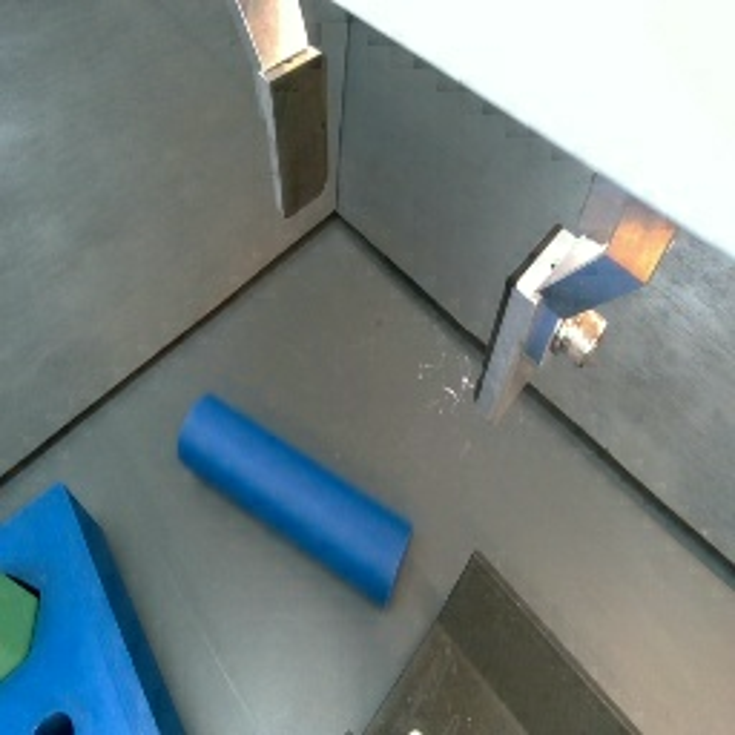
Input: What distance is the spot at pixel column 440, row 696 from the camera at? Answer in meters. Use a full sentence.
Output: Seen from the camera, the spot at pixel column 440, row 696 lies at a depth of 0.24 m.
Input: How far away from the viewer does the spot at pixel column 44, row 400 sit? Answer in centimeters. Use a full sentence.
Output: The spot at pixel column 44, row 400 appears at a camera distance of 31 cm.
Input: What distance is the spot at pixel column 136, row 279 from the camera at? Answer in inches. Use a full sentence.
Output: From the lens, the spot at pixel column 136, row 279 is about 13 in away.
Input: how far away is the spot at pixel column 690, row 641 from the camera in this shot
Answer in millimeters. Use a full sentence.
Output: The depth of the spot at pixel column 690, row 641 is 262 mm.
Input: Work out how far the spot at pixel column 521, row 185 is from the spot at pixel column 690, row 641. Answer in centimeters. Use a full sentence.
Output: The estimated distance from the spot at pixel column 690, row 641 to the spot at pixel column 521, row 185 is 25 cm.
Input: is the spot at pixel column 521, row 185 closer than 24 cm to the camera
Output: No.
